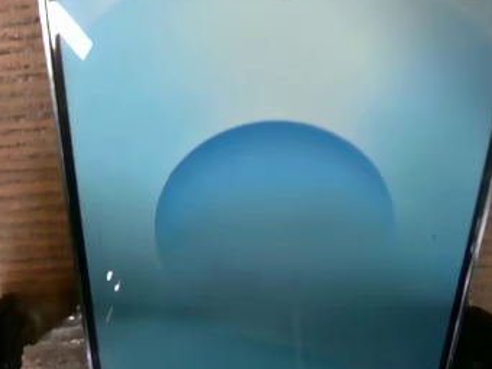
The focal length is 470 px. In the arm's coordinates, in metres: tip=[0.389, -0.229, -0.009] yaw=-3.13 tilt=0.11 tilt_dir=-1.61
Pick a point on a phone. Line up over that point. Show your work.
Phone: at (285, 70)
Spot straight below the gripper: (237, 326)
Offset right in the image: about 0.008 m
Offset up in the image: about 0.053 m
Image right, in the arm's axes = (cos(yaw), sin(yaw)) = (cos(-3.13), sin(-3.13)) = (-1.000, -0.012)
Image up, in the arm's axes = (-sin(yaw), cos(yaw)) = (0.012, -1.000)
Move = offset right * image right + offset up * image up = 0.008 * (-1.000, -0.012) + 0.053 * (0.012, -1.000) = (-0.007, -0.053) m
New position = tip + move = (0.389, -0.229) + (-0.007, -0.053) = (0.382, -0.282) m
Distance to move = sqrt((-0.007)^2 + (-0.053)^2) = 0.053 m
Lined up already (within 0.02 m)? 0.053 >= 0.02, so no
